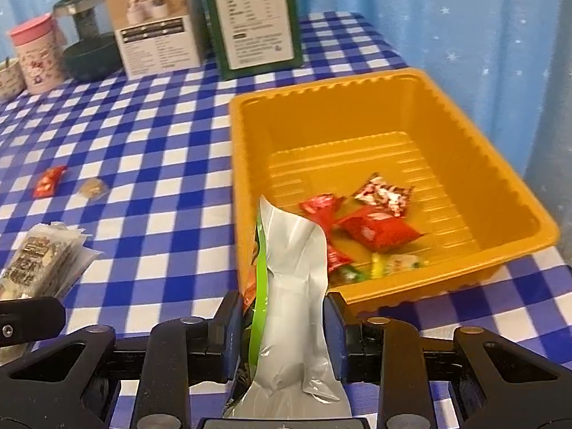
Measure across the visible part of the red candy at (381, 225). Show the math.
Physical span ≈ 3.3 cm
Edges: (366, 247), (390, 213)
Apparent span = sqrt((390 - 366)^2 + (247 - 213)^2) = 42 px
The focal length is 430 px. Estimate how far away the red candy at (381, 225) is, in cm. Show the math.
Distance = focal length * physical span / apparent span = 430 * 3.3 / 42 = 33.8 cm
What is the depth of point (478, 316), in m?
0.281
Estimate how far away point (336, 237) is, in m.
0.357
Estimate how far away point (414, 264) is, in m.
0.312
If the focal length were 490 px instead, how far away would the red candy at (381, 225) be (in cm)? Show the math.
Distance = focal length * physical span / apparent span = 490 * 3.3 / 42 = 38.5 cm
